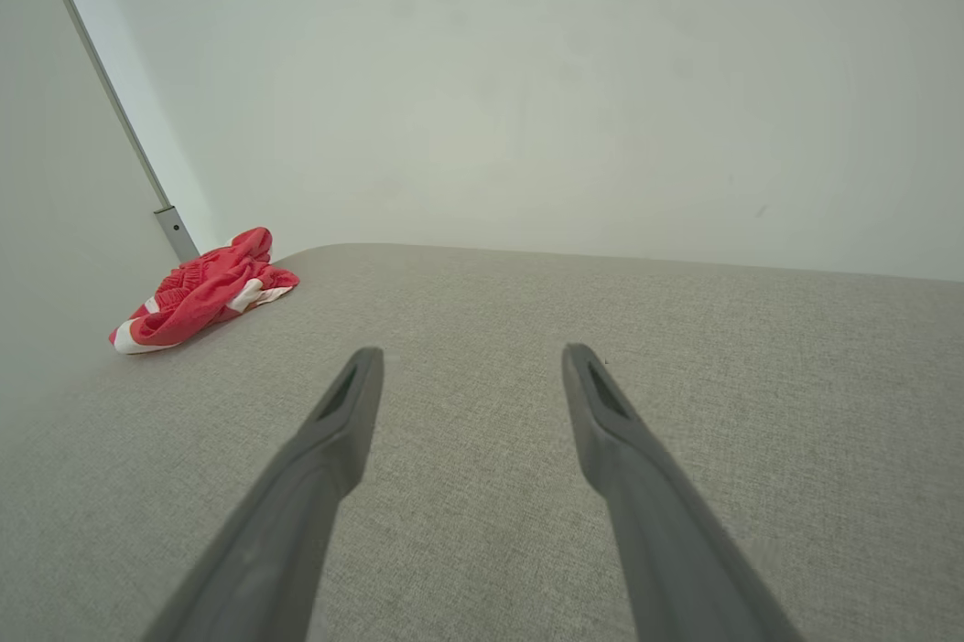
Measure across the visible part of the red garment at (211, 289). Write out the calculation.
True span ~ 17.3 cm
Opposite edges: (111, 342), (269, 260)
Span in the image = sqrt((269 - 111)**2 + (342 - 260)**2) = 178 px
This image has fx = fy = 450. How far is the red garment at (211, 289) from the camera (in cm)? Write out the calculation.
Distance from the camera = focal length * true span / span in the image = 450 * 17.3 / 178 = 43.7 cm
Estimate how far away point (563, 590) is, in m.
0.160
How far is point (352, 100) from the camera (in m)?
0.687
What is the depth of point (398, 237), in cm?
77.6
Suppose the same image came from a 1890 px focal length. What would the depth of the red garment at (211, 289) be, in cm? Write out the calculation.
Distance from the camera = focal length * true span / span in the image = 1890 * 17.3 / 178 = 183.7 cm
